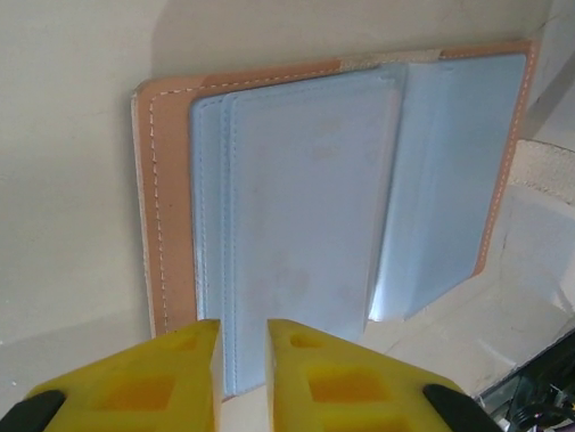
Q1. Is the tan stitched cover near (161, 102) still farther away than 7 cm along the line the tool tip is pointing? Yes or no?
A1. no

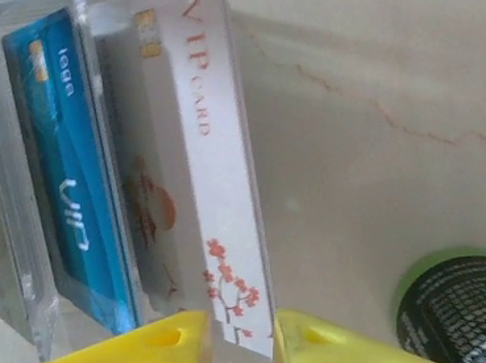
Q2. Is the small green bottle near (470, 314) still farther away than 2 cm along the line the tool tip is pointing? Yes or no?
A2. yes

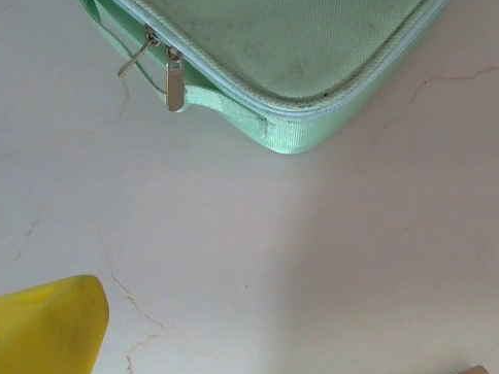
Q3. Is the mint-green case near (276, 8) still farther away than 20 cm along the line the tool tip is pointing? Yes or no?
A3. no

